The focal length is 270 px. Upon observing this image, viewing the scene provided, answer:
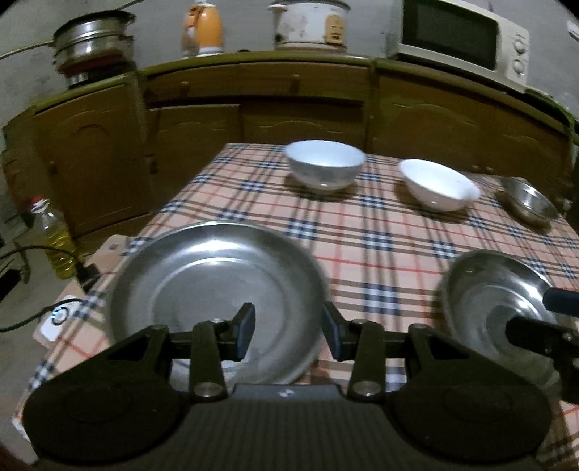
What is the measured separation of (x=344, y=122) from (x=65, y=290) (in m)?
0.82

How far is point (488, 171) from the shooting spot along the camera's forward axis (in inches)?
26.05

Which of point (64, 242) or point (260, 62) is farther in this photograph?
point (64, 242)

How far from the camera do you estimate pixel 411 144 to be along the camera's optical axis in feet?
2.28

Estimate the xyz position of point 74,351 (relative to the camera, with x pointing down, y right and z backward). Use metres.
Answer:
(0.099, -0.204, -0.182)

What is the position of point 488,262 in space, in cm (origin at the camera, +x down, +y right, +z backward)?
(1.9, 25.5, -27.7)

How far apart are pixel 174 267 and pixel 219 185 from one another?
206 millimetres

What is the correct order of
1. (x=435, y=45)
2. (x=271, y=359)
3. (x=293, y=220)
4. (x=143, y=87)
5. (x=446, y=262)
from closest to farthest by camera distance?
(x=271, y=359) → (x=446, y=262) → (x=293, y=220) → (x=435, y=45) → (x=143, y=87)

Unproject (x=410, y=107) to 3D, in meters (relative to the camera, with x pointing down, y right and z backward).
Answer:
(-0.394, 0.343, -0.634)

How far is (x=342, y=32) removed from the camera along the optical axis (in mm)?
691

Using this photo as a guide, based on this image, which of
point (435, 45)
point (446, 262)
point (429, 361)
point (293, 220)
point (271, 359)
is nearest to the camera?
point (429, 361)

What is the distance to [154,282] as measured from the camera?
0.865 feet

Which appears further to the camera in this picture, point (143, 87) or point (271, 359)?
point (143, 87)

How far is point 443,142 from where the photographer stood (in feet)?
2.17

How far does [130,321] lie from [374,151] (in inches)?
29.64

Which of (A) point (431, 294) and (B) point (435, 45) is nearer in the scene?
(A) point (431, 294)

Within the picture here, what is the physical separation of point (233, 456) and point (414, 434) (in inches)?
1.41

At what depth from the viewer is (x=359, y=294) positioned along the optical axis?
0.28m

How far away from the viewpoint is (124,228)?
3.269ft

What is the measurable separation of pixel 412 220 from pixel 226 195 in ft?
0.97

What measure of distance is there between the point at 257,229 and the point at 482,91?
0.76m

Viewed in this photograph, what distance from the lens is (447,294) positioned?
0.24m

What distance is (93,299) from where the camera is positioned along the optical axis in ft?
0.75
